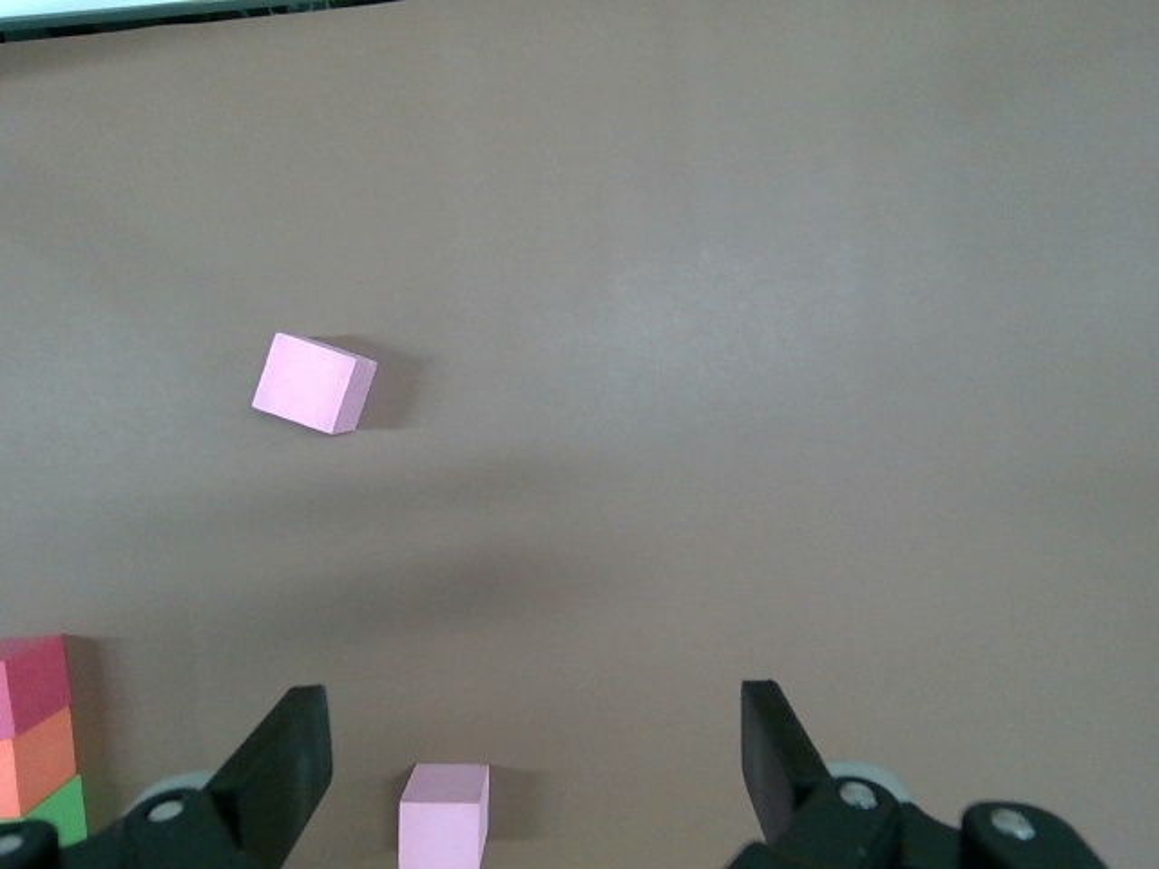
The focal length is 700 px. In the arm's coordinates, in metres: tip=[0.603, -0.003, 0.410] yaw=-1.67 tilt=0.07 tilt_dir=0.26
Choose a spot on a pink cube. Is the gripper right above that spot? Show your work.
Pink cube: at (316, 384)
Spot straight below the gripper: (577, 482)
Offset right in the picture ≈ -0.190 m
Offset up in the picture ≈ 0.082 m
Picture right, in the arm's axes = (cos(yaw), sin(yaw)) = (cos(-1.67), sin(-1.67)) = (-0.099, -0.995)
Picture up, in the arm's axes = (-sin(yaw), cos(yaw)) = (0.995, -0.099)
Move = offset right × picture right + offset up × picture up = -0.190 × (-0.099, -0.995) + 0.082 × (0.995, -0.099) = (0.100, 0.181) m
New position = tip + move = (0.603, -0.003) + (0.100, 0.181) = (0.703, 0.178) m
Distance to move = √(0.100² + 0.181²) = 0.207 m
Lined up (within 0.02 m)? 0.207 ≥ 0.02, so no
